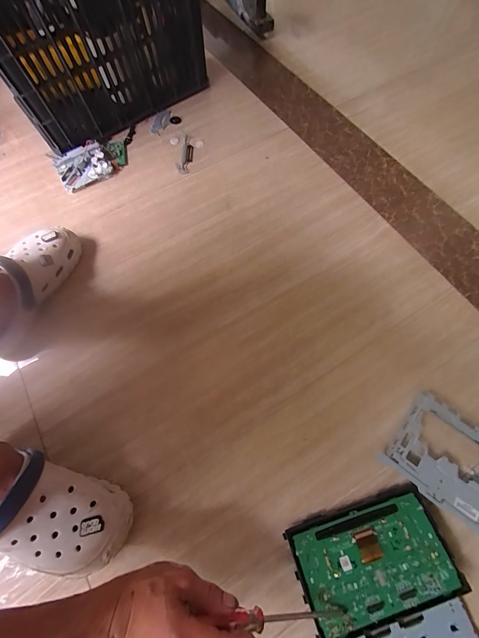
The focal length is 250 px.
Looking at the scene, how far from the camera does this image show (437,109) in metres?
0.669

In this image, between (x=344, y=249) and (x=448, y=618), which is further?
(x=344, y=249)

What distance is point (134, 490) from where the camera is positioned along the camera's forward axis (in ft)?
1.294

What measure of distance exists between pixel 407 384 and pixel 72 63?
90.0 centimetres

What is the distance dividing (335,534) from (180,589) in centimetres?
21.6

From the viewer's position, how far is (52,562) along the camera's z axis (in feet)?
1.076

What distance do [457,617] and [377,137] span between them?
90.9cm

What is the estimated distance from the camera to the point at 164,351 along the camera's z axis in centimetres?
47.7

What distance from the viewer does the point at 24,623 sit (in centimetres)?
24.3

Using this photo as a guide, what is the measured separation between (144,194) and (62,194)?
0.195 meters

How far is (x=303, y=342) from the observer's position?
46.9 centimetres

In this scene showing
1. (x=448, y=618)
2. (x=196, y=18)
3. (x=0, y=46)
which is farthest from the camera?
(x=196, y=18)

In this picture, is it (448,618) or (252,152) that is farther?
(252,152)

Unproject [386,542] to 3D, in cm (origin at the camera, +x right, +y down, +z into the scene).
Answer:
(20.2, 30.8, 35.0)

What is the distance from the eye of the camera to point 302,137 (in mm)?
656

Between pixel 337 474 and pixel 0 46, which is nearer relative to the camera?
pixel 337 474

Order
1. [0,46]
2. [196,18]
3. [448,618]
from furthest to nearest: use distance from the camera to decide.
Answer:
[196,18], [0,46], [448,618]

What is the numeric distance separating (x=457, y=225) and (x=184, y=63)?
74.8cm

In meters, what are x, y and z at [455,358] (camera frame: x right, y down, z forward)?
(0.390, 0.071, 0.459)

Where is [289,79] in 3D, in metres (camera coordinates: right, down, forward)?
(0.136, -0.657, 0.698)

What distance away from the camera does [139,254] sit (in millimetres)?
538

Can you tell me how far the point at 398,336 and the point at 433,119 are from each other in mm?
605

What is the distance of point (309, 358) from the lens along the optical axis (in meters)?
0.460
